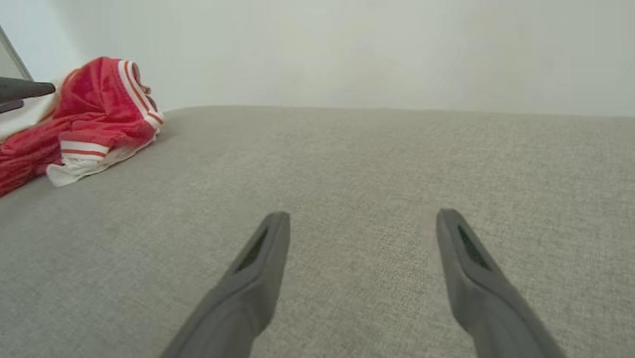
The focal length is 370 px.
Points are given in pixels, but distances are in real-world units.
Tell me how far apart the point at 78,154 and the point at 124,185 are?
8.8cm

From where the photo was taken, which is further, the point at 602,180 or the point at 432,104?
the point at 432,104

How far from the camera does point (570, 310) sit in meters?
0.120

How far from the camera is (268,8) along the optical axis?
63.2cm

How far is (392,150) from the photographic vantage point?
0.268m

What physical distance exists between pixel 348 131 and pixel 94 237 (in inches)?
7.99

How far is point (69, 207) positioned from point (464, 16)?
0.466 metres

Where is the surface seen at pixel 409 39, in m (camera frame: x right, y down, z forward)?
(0.127, -0.193, 0.509)

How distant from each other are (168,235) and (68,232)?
9.9cm

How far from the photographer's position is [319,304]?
0.159 m

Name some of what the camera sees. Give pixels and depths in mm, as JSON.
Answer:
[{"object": "pale wall", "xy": [420, 2], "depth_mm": 479}]

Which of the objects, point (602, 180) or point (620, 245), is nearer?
point (620, 245)

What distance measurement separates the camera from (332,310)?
15.4cm

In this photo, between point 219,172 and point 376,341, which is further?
point 219,172

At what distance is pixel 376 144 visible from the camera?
0.285 metres

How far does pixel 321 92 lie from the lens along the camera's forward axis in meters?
0.646

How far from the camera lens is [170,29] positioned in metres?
0.807

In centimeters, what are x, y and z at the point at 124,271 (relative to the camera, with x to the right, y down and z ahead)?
(-11.0, 5.3, 22.3)
